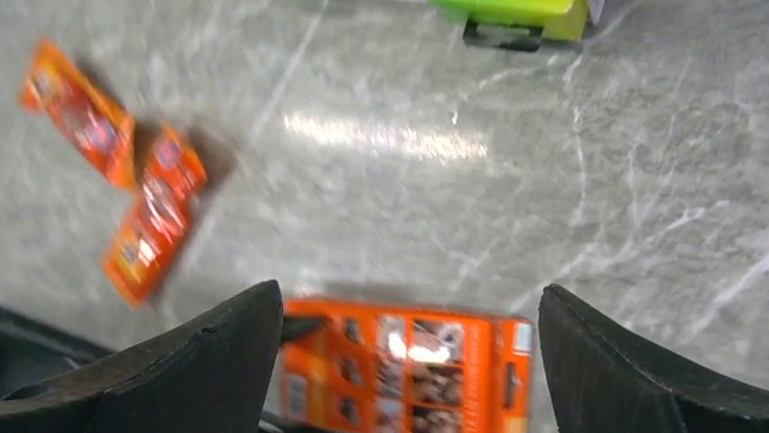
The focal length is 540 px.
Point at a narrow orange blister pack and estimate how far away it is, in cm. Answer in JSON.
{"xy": [56, 88], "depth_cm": 52.7}
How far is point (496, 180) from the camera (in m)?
0.407
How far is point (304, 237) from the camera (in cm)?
46.6
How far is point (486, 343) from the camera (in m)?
0.383
